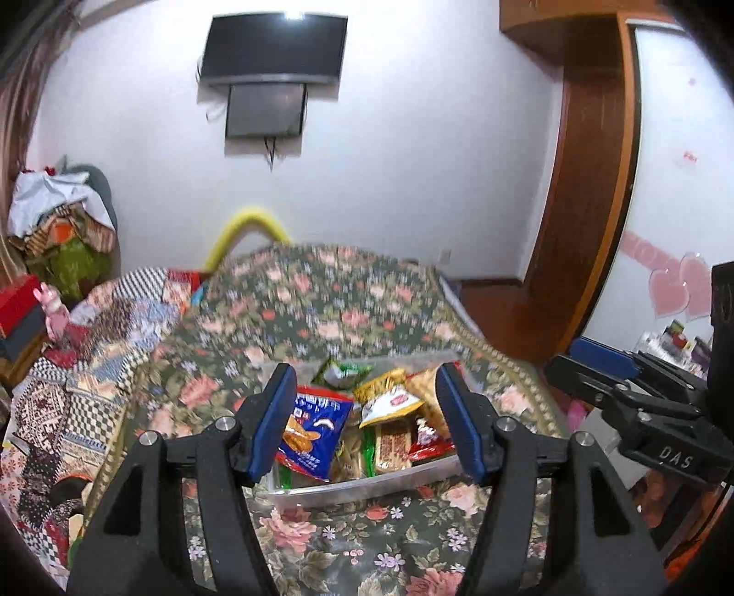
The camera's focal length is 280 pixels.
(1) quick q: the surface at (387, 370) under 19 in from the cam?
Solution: Yes
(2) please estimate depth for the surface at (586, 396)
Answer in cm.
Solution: ~10.7 cm
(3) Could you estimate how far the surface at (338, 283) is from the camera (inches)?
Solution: ~28.5 in
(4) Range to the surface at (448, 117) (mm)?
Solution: ~1437 mm
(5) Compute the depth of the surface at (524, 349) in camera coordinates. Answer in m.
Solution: ~1.563 m
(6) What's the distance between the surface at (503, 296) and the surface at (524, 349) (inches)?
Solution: ~26.5 in
